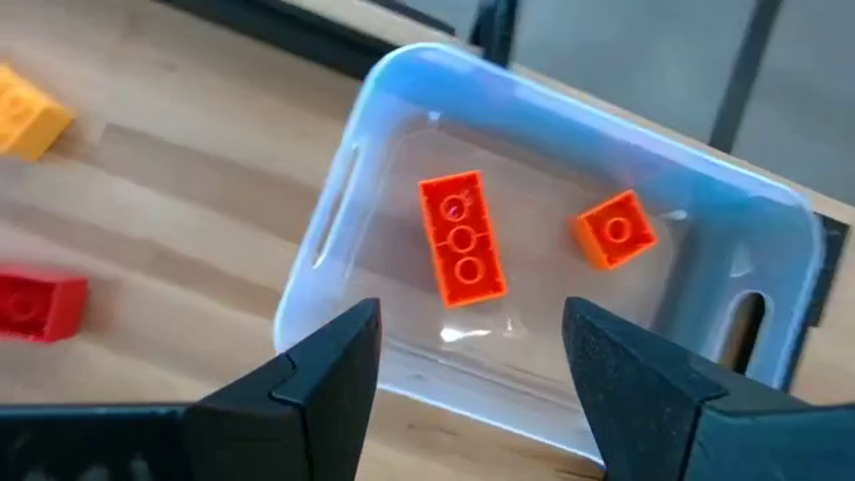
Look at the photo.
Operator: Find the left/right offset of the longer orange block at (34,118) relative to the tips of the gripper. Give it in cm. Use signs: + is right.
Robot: -20.7
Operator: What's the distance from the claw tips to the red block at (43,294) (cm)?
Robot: 22.4
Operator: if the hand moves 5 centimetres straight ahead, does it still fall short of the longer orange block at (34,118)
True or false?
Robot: true
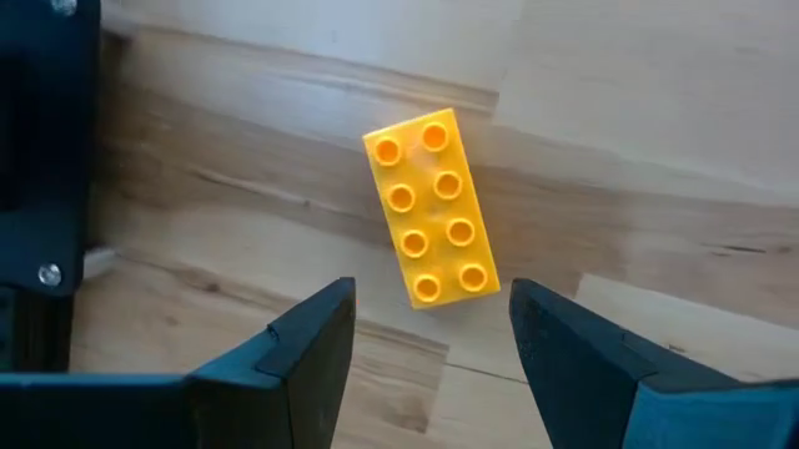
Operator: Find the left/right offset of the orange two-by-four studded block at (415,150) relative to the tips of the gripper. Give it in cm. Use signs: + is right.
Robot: -0.6
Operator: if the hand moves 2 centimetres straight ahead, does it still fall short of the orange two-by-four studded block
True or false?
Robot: true
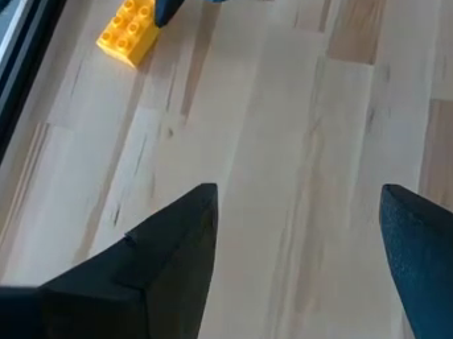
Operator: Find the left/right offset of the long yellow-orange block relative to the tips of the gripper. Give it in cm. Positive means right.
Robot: -12.2
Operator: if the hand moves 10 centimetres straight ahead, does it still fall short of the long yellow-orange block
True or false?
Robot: true
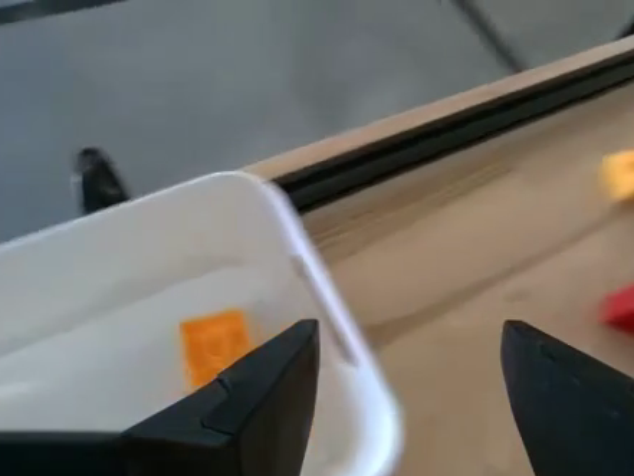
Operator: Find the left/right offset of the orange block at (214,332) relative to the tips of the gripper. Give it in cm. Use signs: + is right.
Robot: -8.9
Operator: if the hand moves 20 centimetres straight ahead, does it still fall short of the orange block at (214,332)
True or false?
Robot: false
